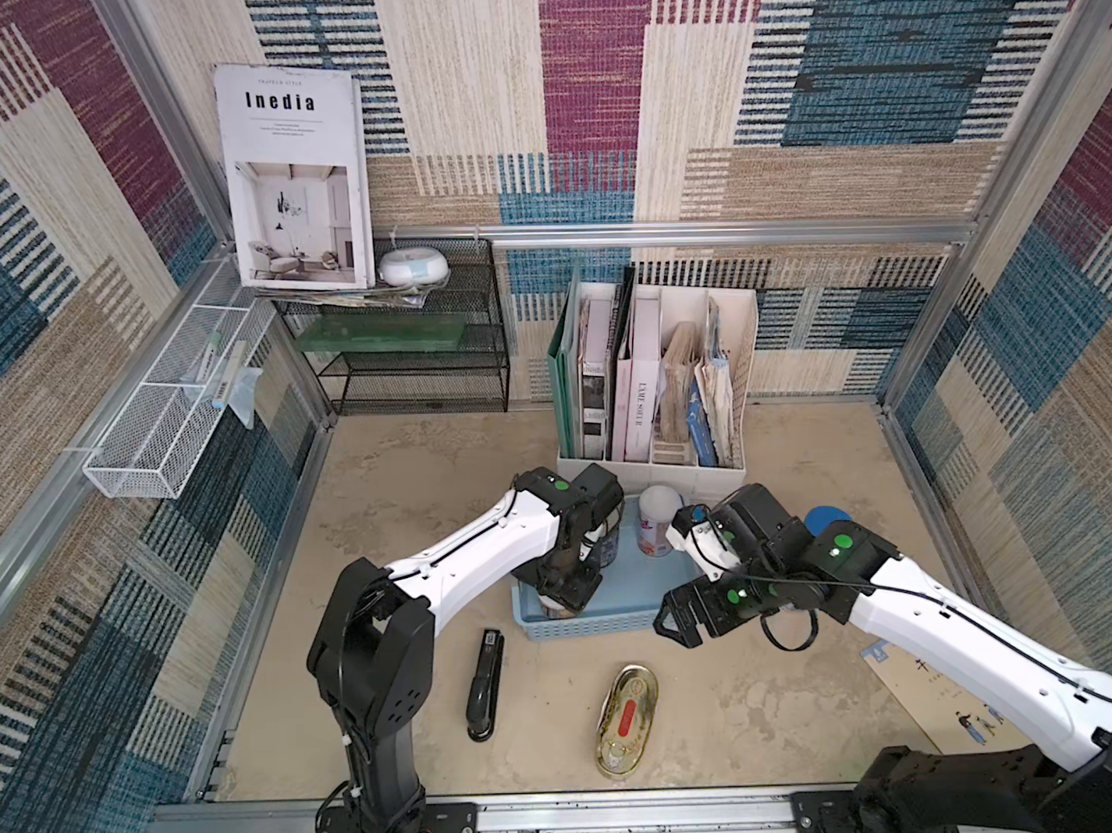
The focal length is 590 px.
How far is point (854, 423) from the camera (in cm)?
120.9
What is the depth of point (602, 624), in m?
0.882
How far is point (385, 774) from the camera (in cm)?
71.7
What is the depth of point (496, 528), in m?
0.572
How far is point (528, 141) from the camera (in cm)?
85.6
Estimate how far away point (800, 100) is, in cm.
82.3
